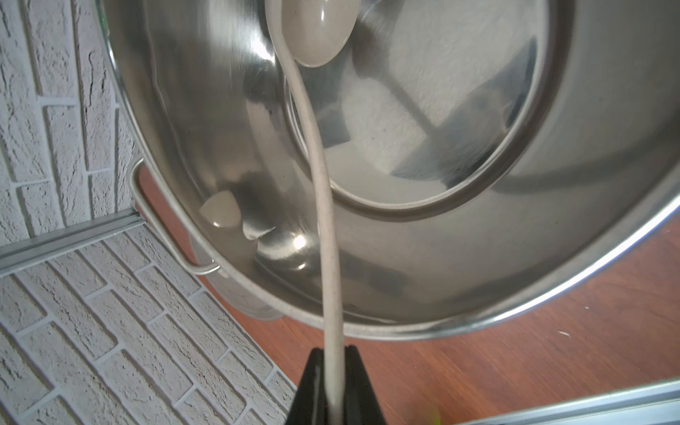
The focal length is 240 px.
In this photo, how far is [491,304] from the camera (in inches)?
3.58

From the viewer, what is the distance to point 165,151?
0.554 feet

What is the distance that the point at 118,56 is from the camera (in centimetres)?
14.3

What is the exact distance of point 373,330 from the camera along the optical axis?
122 millimetres

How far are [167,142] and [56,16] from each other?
0.307 m

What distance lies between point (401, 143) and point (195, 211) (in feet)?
0.629

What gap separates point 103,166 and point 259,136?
46.6 cm

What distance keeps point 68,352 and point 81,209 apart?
0.260 metres

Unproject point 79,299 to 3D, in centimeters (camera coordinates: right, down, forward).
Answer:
(-50.0, 14.8, 46.4)

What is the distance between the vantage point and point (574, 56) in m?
0.157

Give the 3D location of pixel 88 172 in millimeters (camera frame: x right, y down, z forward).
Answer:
(-474, -83, 458)

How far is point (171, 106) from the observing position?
170mm

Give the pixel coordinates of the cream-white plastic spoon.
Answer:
(319,176)

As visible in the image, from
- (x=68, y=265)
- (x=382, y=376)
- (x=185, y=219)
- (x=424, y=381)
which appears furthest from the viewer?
(x=68, y=265)

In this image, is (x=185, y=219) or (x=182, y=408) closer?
(x=185, y=219)

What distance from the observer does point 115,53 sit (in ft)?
0.464

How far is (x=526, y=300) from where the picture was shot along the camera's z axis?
83 millimetres

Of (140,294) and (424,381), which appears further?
(140,294)
